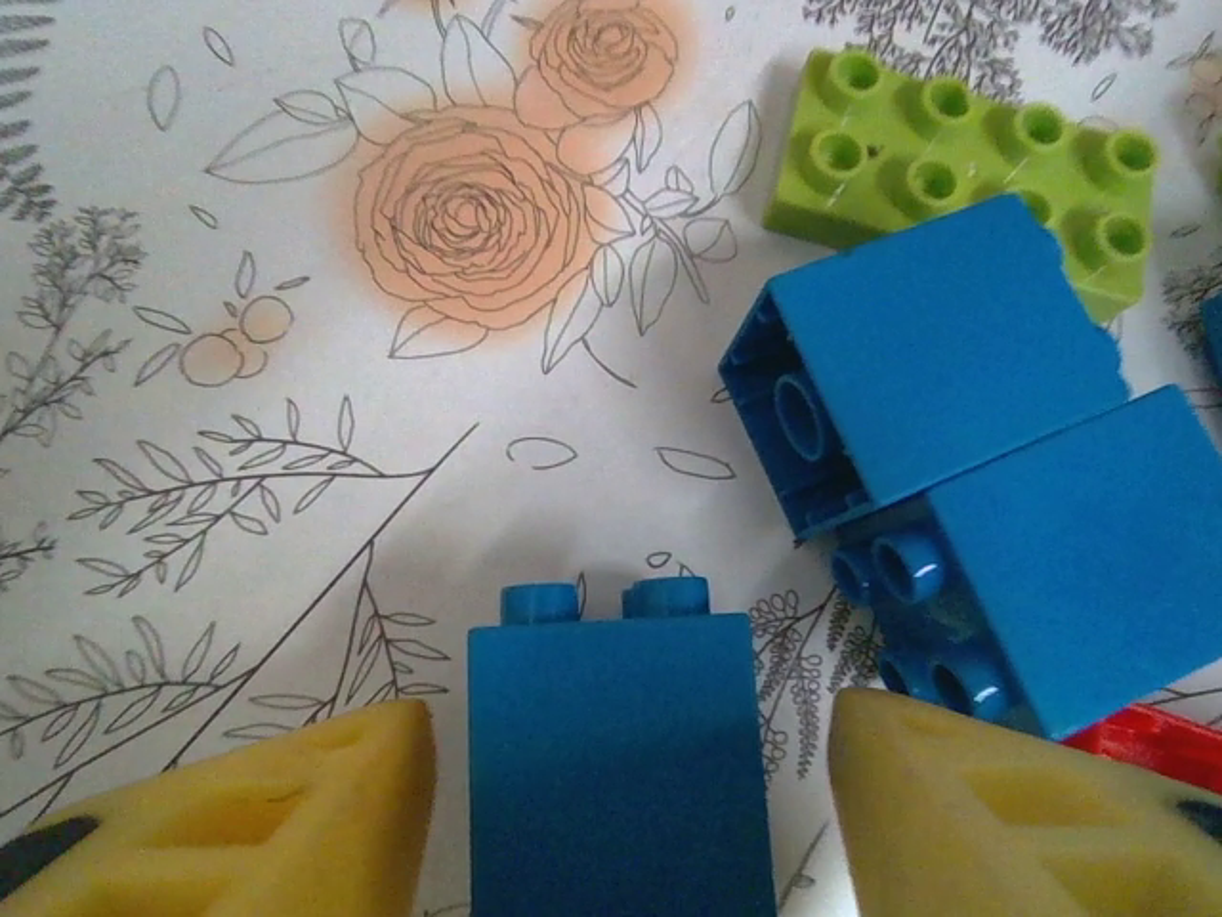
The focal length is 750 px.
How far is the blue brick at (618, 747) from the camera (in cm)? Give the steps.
True size ≈ 3.1 cm
Opposite edges: (468, 750), (760, 745)
Size in pixels = √((760 − 468)² + (750 − 745)²) = 292 px
Depth = focal length × true size ÷ size in pixels = 750 × 3.1 ÷ 292 = 8.0 cm
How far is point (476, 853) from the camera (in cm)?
7.6
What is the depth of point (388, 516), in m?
0.114
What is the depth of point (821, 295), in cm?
9.4
